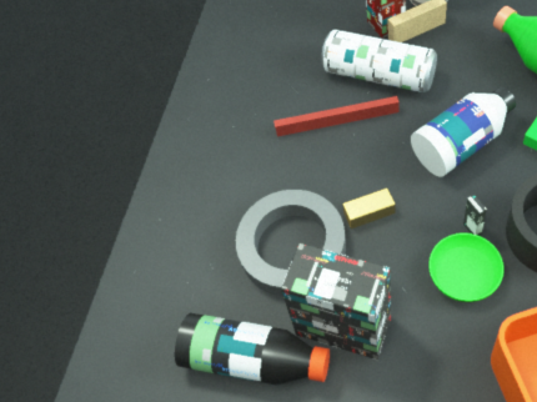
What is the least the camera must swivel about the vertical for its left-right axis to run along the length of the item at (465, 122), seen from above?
35°
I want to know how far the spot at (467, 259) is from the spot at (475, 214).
0.05 m
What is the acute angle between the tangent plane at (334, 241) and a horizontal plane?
0°
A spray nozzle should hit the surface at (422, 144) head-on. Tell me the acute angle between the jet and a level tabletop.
1°
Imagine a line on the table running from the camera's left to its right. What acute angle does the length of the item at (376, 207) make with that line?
17°
